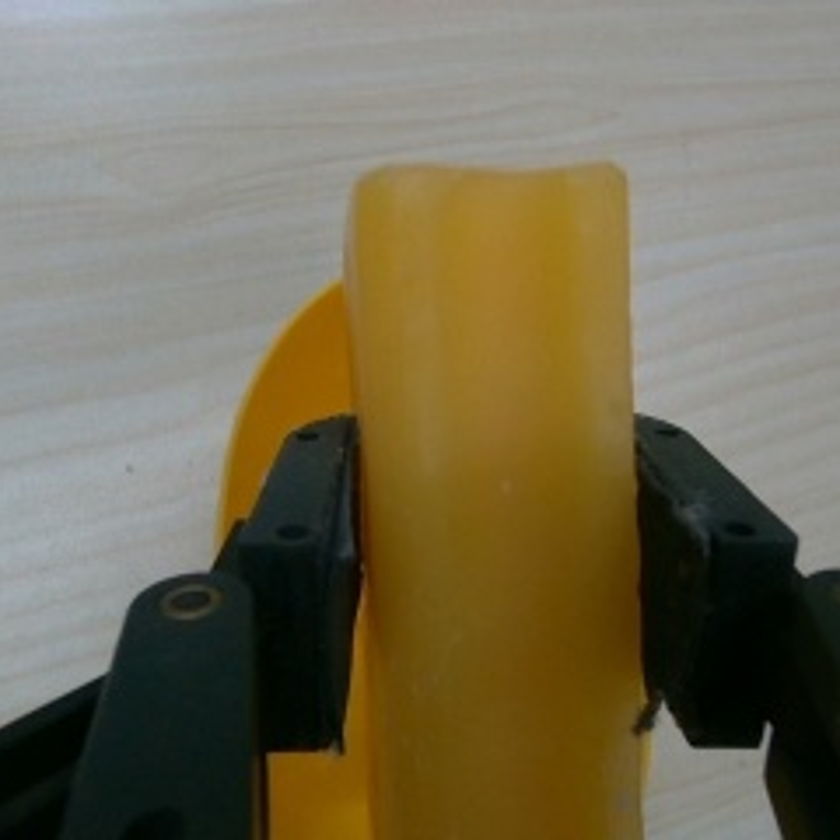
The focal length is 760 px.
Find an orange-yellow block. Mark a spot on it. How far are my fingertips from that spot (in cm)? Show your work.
Where the fingertips would meet: pixel (485, 470), depth ≈ 11.4 cm
Orange-yellow block: pixel (484, 446), depth ≈ 8.0 cm
Ahead = object depth − fingertip depth = 8.0 − 11.4 = -3.4 cm
Right of the fingertips ≈ -0.3 cm
Down from the fingertips ≈ -0.5 cm
Total distance = √(ahead² + right² + down²) = √((-3.4)² + (-0.3)² + (-0.5)²) = 3.4 cm
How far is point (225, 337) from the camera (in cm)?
19.1
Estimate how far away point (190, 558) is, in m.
0.175
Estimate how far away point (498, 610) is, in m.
0.080
